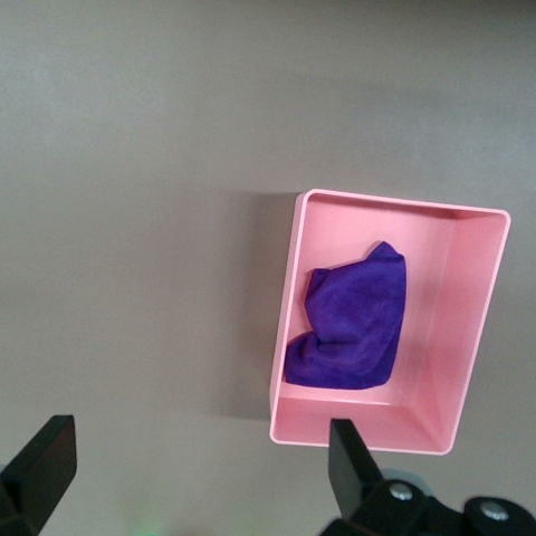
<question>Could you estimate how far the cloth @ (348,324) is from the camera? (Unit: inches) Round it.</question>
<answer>23</answer>
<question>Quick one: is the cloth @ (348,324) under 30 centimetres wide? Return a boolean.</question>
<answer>true</answer>
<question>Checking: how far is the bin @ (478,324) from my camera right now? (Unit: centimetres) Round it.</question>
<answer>52</answer>
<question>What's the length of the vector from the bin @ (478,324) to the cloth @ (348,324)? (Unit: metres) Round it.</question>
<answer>0.16</answer>
